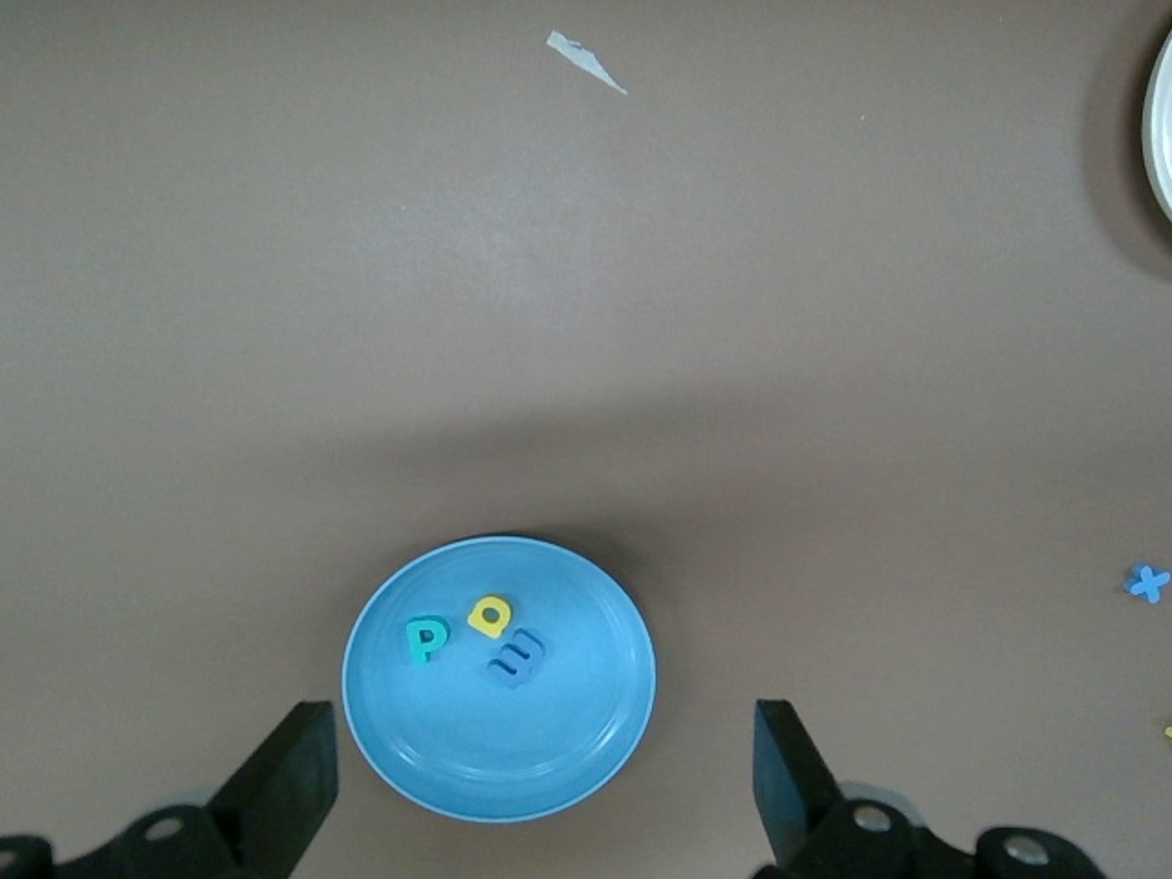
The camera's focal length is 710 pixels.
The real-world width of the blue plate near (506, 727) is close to 197 mm.
